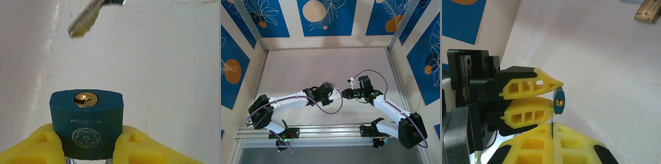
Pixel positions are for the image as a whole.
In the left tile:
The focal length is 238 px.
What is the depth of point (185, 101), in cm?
17.1
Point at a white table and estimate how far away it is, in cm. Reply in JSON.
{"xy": [207, 91], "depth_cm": 16.7}
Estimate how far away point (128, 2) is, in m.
0.190
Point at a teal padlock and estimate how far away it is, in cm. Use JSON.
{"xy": [86, 118], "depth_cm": 7.5}
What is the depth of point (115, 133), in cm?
8.0
